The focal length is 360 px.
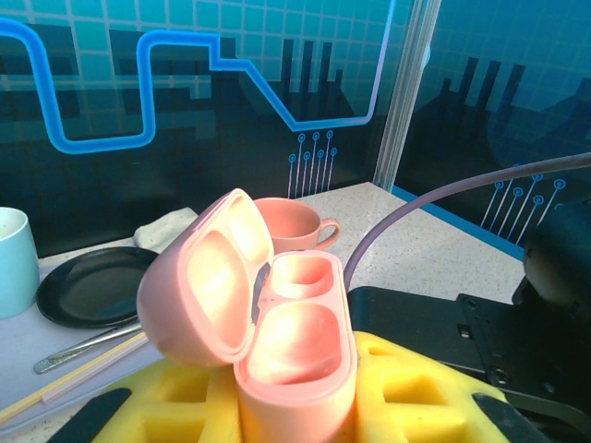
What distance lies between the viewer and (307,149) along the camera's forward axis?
2.351ft

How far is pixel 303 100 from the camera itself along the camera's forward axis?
2.164 feet

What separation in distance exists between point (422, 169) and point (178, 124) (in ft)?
1.783

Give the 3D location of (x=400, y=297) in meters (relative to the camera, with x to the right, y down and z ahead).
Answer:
(0.044, 0.032, 0.151)

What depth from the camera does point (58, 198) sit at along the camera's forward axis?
48.3 cm

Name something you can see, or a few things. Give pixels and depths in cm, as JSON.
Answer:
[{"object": "open salmon-pink pebble-shaped charging case", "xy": [295, 341], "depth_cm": 7.3}]

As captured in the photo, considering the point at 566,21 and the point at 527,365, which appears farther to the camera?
the point at 566,21

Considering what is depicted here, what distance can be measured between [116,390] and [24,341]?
15.97 inches

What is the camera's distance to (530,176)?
644mm

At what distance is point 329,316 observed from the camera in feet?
0.249

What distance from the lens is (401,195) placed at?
0.864 m

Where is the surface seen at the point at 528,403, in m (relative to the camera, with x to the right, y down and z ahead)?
(0.076, 0.060, 0.117)

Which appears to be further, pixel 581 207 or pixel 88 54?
pixel 88 54

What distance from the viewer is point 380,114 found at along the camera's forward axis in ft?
2.642

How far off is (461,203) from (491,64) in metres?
0.273

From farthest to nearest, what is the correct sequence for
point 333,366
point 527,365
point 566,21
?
point 566,21 → point 527,365 → point 333,366

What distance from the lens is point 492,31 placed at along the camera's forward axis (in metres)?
0.640

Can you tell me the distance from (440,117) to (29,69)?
704 mm
